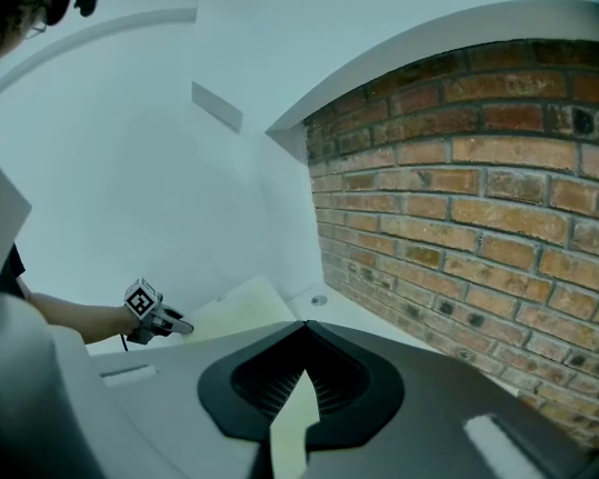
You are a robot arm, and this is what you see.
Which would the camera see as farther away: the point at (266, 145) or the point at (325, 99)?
the point at (266, 145)
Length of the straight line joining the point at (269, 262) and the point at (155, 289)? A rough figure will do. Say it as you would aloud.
five hundred seven millimetres
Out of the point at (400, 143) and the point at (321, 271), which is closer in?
the point at (400, 143)
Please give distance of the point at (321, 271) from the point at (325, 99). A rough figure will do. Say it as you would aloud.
six hundred fifty millimetres
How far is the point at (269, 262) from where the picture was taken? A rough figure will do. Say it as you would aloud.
six hundred fifty-one millimetres
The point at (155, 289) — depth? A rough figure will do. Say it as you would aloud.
five hundred sixty-five millimetres
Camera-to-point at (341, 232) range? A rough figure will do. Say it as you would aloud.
five hundred sixty-nine millimetres
